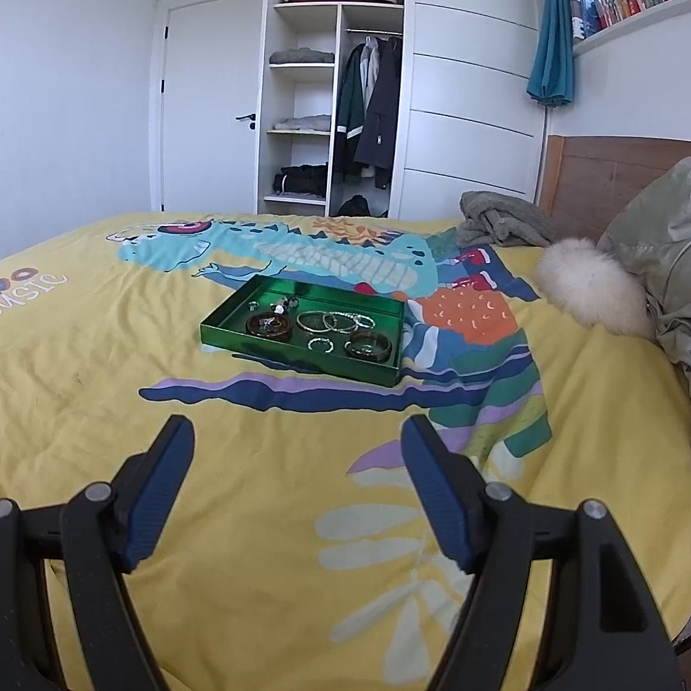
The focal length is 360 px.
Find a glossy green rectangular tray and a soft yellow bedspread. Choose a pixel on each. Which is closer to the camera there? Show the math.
Glossy green rectangular tray: pixel (298, 350), depth ~ 50.7 cm
Soft yellow bedspread: pixel (68, 373), depth ~ 45.7 cm
Depths: 45.7 < 50.7
Closer to the camera: soft yellow bedspread
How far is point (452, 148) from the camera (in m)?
1.468
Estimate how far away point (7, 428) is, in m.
0.343
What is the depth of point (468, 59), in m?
1.235
